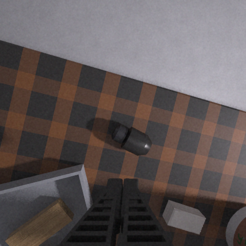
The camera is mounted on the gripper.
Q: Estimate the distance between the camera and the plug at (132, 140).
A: 20.0 centimeters
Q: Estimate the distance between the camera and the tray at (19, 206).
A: 21.6 centimeters
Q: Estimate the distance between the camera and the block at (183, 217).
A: 21.4 centimeters
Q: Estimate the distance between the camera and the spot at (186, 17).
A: 84.4 centimeters
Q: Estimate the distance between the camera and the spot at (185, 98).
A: 22.6 centimeters
